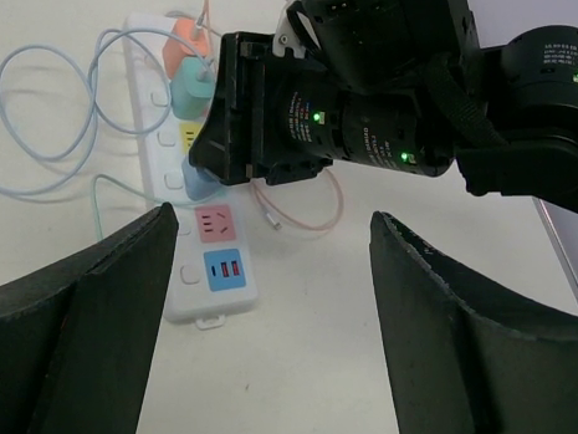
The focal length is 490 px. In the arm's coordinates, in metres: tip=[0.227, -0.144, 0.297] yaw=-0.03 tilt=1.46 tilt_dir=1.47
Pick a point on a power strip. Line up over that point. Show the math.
Power strip: at (211, 286)
Going straight down, the gripper lands at: (86, 359)
Offset right in the picture ≈ 0.081 m
Offset up in the picture ≈ 0.060 m
Picture right, in the arm's axes = (cos(yaw), sin(yaw)) = (cos(-0.03), sin(-0.03)) = (1.000, -0.030)
Picture up, in the arm's axes = (-sin(yaw), cos(yaw)) = (0.030, 1.000)
Move = offset right × picture right + offset up × picture up = 0.081 × (1.000, -0.030) + 0.060 × (0.030, 1.000) = (0.083, 0.058) m
Target = tip + move = (0.227, -0.144) + (0.083, 0.058) = (0.310, -0.086) m
Length of the move = √(0.083² + 0.058²) = 0.101 m
Lined up already (within 0.02 m)? 0.101 ≥ 0.02, so no
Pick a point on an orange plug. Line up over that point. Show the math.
Orange plug: at (184, 27)
Going straight down, the gripper lands at: (86, 359)
Offset right in the picture ≈ 0.015 m
Offset up in the picture ≈ 0.301 m
Picture right, in the arm's axes = (cos(yaw), sin(yaw)) = (cos(-0.03), sin(-0.03)) = (1.000, -0.030)
Picture up, in the arm's axes = (-sin(yaw), cos(yaw)) = (0.030, 1.000)
Move = offset right × picture right + offset up × picture up = 0.015 × (1.000, -0.030) + 0.301 × (0.030, 1.000) = (0.024, 0.301) m
Target = tip + move = (0.227, -0.144) + (0.024, 0.301) = (0.251, 0.157) m
Length of the move = √(0.024² + 0.301²) = 0.302 m
Lined up already (within 0.02 m)? 0.302 ≥ 0.02, so no
